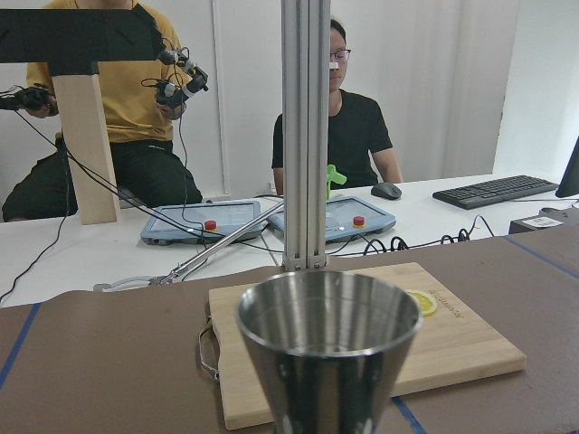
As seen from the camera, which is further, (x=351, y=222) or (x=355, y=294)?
(x=351, y=222)

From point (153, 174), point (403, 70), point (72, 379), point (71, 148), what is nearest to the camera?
point (72, 379)

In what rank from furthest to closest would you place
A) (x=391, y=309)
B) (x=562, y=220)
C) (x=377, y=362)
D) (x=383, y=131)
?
(x=383, y=131)
(x=562, y=220)
(x=391, y=309)
(x=377, y=362)

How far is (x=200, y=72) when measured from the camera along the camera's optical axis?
116.7 centimetres

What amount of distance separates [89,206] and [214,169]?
141.7 centimetres

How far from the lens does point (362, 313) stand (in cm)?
13.9

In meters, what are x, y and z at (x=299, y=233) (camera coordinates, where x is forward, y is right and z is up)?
(0.650, 0.015, -0.022)

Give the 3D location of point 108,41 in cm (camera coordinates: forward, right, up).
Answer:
(103.2, -44.7, 43.9)

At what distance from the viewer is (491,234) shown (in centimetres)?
106.4

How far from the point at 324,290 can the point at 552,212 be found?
1.09 meters

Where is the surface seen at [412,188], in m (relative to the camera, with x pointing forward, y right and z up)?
(1.446, 0.422, 0.106)

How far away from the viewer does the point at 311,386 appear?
98mm

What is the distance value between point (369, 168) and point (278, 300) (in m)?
1.64

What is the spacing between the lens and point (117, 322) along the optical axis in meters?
0.56

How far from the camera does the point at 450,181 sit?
1.52 metres

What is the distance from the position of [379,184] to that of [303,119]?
84.4 centimetres

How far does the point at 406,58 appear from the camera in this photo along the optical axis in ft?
8.83

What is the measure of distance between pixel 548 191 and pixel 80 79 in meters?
1.45

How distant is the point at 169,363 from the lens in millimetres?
481

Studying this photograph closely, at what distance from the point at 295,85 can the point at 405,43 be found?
2.40 meters

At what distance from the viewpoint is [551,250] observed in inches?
29.35

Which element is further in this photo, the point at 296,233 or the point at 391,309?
the point at 296,233
